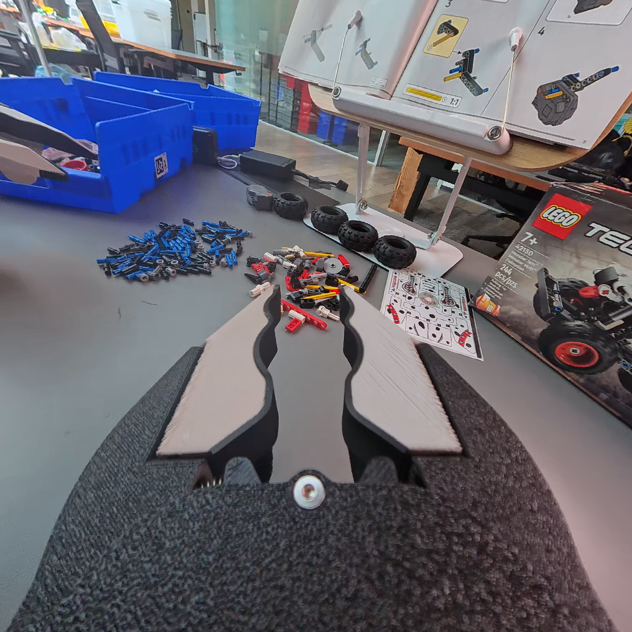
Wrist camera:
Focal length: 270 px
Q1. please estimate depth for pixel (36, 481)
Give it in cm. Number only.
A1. 14.1

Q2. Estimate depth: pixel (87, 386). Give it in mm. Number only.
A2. 182

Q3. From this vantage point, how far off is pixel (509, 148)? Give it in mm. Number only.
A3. 265

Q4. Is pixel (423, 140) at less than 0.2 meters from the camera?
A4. No.

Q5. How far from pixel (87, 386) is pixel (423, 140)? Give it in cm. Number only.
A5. 39.2

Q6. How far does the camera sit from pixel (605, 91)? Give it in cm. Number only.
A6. 22.6

